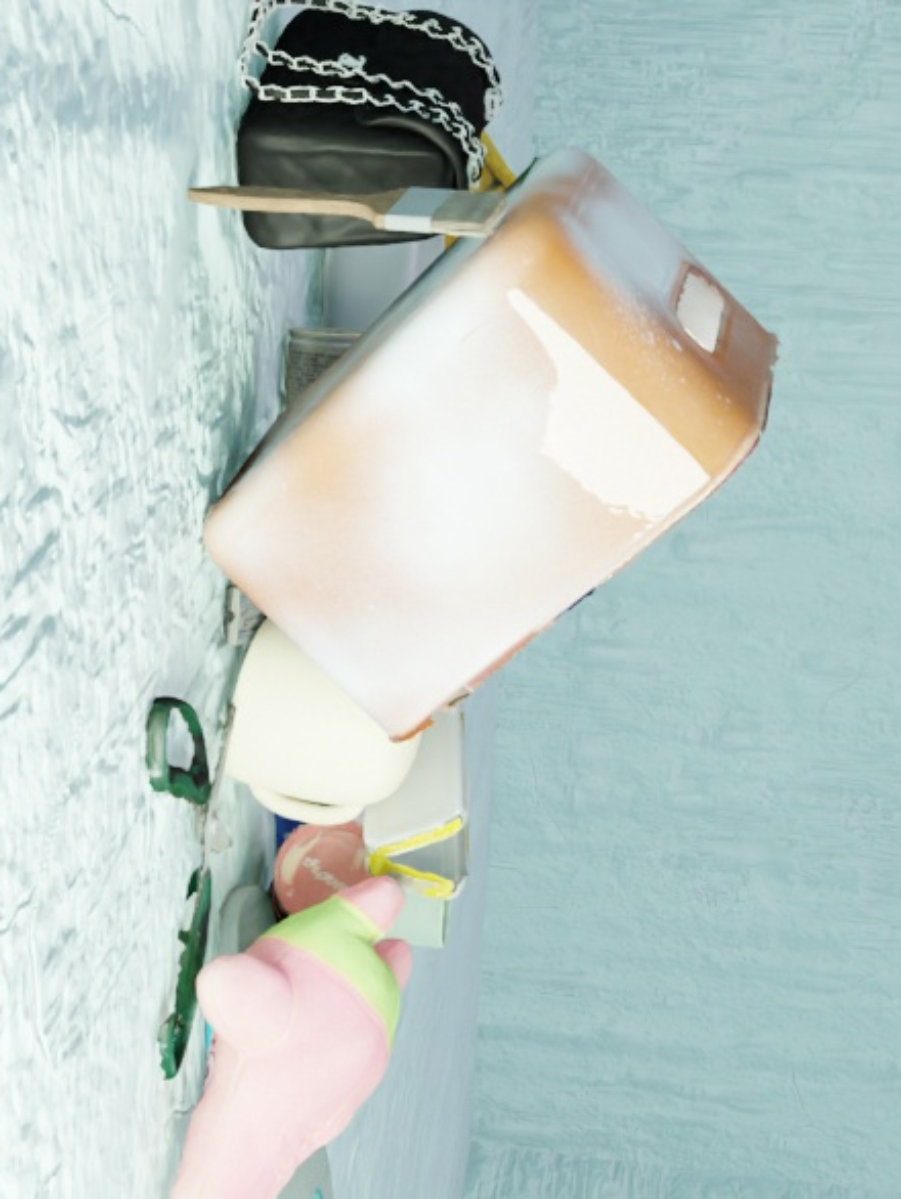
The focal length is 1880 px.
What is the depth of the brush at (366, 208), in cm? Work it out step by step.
Edges: (187, 198), (505, 212)
Physical size across the view ≈ 14.1 cm
Size in the image = √((505 − 187)² + (212 − 198)²) = 318 px
Distance = focal length × physical size ÷ size in the image = 1880 × 14.1 ÷ 318 = 83.4 cm
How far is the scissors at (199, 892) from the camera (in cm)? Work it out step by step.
Edges: (160, 695), (177, 1075)
Physical size across the view ≈ 19.0 cm
Size in the image = √((177 − 160)² + (1075 − 695)²) = 380 px
Distance = focal length × physical size ÷ size in the image = 1880 × 19.0 ÷ 380 = 94.0 cm
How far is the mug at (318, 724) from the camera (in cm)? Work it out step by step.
Edges: (241, 662), (400, 786)
Physical size across the view ≈ 11.4 cm
Size in the image = √((400 − 241)² + (786 − 662)²) = 202 px
Distance = focal length × physical size ÷ size in the image = 1880 × 11.4 ÷ 202 = 106.1 cm
